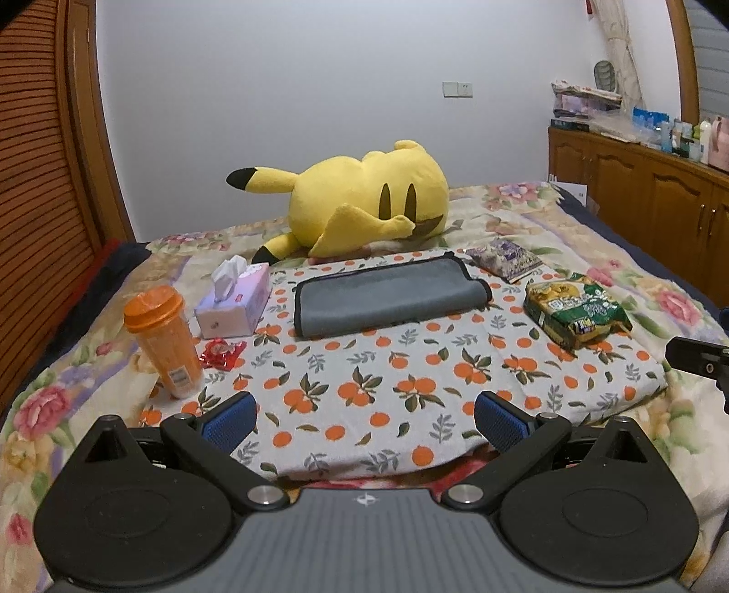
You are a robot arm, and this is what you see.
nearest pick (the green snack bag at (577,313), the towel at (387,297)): green snack bag
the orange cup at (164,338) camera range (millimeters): 348
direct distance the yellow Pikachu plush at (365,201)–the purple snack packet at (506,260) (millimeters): 341
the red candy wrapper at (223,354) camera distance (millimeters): 457
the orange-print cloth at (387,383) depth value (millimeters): 399
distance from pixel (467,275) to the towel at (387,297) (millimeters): 161
